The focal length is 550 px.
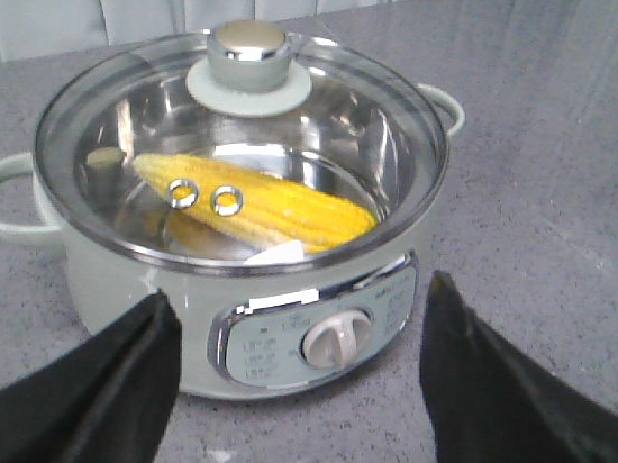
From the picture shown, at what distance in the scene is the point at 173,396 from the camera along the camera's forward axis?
10.8 cm

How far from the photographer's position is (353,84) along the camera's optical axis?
1.255ft

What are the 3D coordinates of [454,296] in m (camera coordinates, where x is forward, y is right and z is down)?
(0.110, 0.029, 0.013)

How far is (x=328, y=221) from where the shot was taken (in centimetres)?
33.0

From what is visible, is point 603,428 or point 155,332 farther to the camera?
point 155,332

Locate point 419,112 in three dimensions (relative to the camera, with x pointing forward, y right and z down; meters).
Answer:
(0.345, 0.070, -0.075)

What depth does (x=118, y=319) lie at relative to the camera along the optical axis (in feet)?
0.327

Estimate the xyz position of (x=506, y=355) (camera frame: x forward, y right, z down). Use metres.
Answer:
(0.089, 0.032, 0.020)

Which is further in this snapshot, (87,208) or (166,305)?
(87,208)

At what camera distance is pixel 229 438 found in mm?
331

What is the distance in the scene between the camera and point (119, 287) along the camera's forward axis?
0.893ft

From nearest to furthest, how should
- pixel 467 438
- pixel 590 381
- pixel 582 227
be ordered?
pixel 467 438 < pixel 590 381 < pixel 582 227

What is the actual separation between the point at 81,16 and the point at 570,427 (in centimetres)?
68.0

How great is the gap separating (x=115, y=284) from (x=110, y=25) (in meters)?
0.478

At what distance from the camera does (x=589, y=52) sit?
2.358 feet

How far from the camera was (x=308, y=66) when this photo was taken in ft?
1.297

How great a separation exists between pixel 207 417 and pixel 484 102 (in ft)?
1.503

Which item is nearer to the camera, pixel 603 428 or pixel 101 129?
pixel 603 428

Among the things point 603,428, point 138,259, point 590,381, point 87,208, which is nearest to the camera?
point 603,428

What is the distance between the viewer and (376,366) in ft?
1.217

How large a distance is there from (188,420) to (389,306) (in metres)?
0.143

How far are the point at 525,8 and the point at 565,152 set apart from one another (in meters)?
0.364

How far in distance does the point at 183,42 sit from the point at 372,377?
26.7 cm
